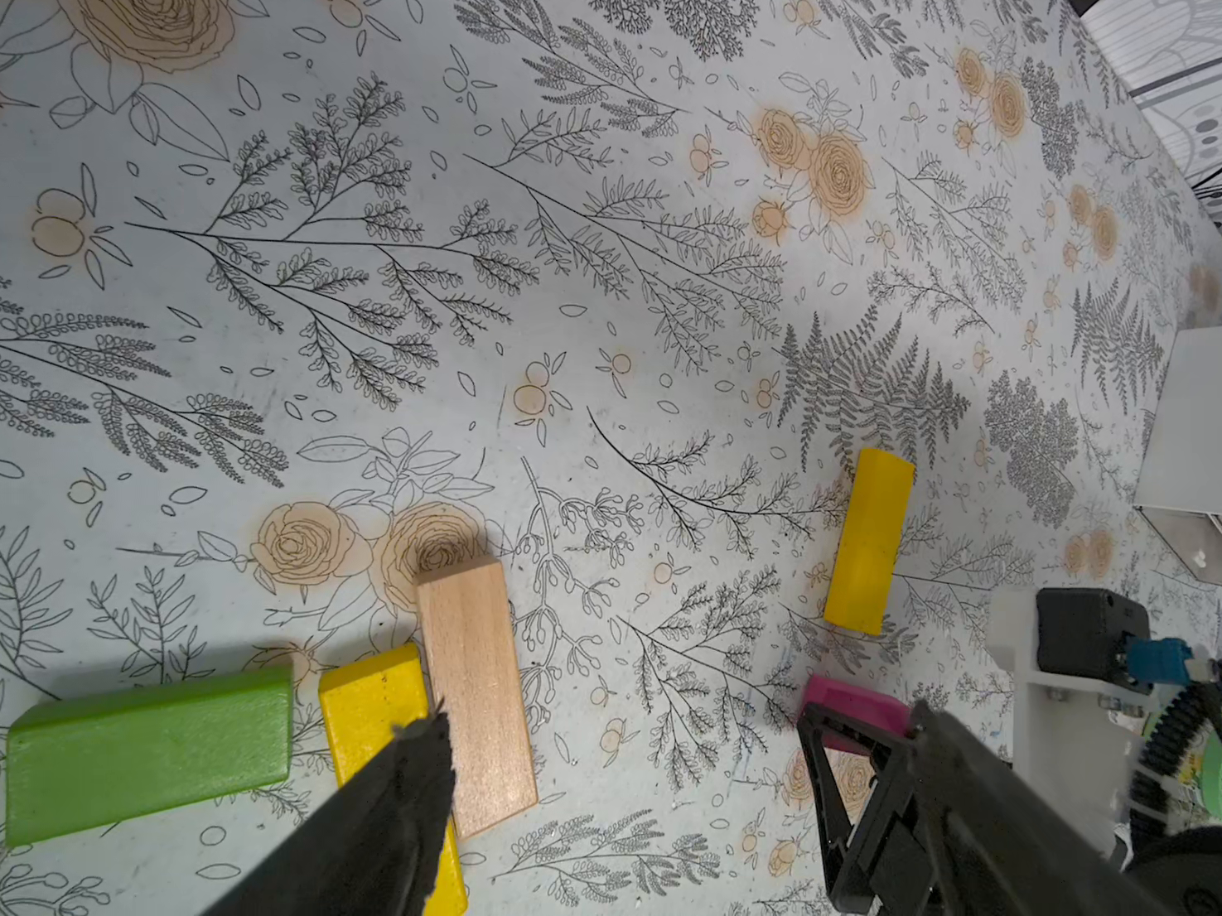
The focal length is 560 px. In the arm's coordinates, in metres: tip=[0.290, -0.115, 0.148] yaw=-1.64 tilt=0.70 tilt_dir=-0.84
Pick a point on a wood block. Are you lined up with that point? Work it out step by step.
Wood block: pixel (465, 617)
Going straight down, the gripper lands at: (495, 573)
Error right in the image ≈ -0.011 m
Error up in the image ≈ -0.014 m
Image right, in the arm's axes = (cos(yaw), sin(yaw)) = (cos(-1.64), sin(-1.64)) = (-0.069, -0.998)
Image up, in the arm's axes = (-sin(yaw), cos(yaw)) = (0.998, -0.069)
Move = error right * image right + error up * image up = -0.011 * (-0.069, -0.998) + (-0.014) * (0.998, -0.069) = (-0.013, 0.012) m
New position = tip + move = (0.290, -0.115) + (-0.013, 0.012) = (0.277, -0.103) m
Distance to move = sqrt((-0.013)^2 + 0.012^2) = 0.018 m
Lined up (within 0.02 m)? 0.018 < 0.02, so yes
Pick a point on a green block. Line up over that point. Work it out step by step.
Green block: pixel (117, 755)
Going straight down, the gripper lands at: (495, 573)
Error right in the image ≈ -0.103 m
Error up in the image ≈ -0.036 m
Image right, in the arm's axes = (cos(yaw), sin(yaw)) = (cos(-1.64), sin(-1.64)) = (-0.069, -0.998)
Image up, in the arm's axes = (-sin(yaw), cos(yaw)) = (0.998, -0.069)
Move = error right * image right + error up * image up = -0.103 * (-0.069, -0.998) + (-0.036) * (0.998, -0.069) = (-0.029, 0.105) m
New position = tip + move = (0.290, -0.115) + (-0.029, 0.105) = (0.261, -0.010) m
Distance to move = sqrt((-0.029)^2 + 0.105^2) = 0.109 m
Lined up before the move (within 0.02 m)? 0.109 >= 0.02, so no
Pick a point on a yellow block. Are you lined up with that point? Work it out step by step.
Yellow block: pixel (885, 475)
Going straight down, the gripper lands at: (495, 573)
Error right in the image ≈ 0.206 m
Error up in the image ≈ 0.024 m
Image right, in the arm's axes = (cos(yaw), sin(yaw)) = (cos(-1.64), sin(-1.64)) = (-0.069, -0.998)
Image up, in the arm's axes = (-sin(yaw), cos(yaw)) = (0.998, -0.069)
Move = error right * image right + error up * image up = 0.206 * (-0.069, -0.998) + 0.024 * (0.998, -0.069) = (0.010, -0.207) m
New position = tip + move = (0.290, -0.115) + (0.010, -0.207) = (0.300, -0.322) m
Distance to move = sqrt(0.010^2 + (-0.207)^2) = 0.207 m
Lined up (within 0.02 m)? 0.207 >= 0.02, so no
